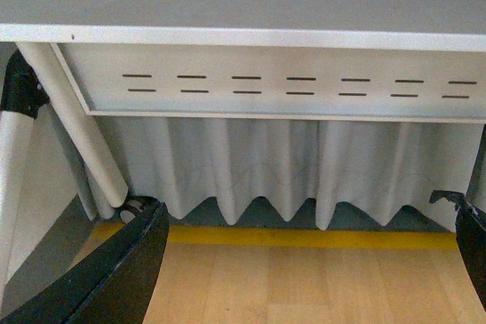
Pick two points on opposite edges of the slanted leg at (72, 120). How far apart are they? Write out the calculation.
Physical size ≈ 3.8 cm
Opposite edges: (64, 126), (85, 114)
Apparent size = √((85 - 64)² + (126 - 114)²) = 24 px
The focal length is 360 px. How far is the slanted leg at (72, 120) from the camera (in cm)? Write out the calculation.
Distance from the camera = focal length × physical size / apparent size = 360 × 3.8 / 24 = 57.0 cm
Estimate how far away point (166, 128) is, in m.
0.712
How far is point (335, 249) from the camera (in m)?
0.808
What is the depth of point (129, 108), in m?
0.595
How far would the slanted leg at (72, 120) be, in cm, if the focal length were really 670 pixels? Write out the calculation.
Distance from the camera = focal length × physical size / apparent size = 670 × 3.8 / 24 = 106.1 cm
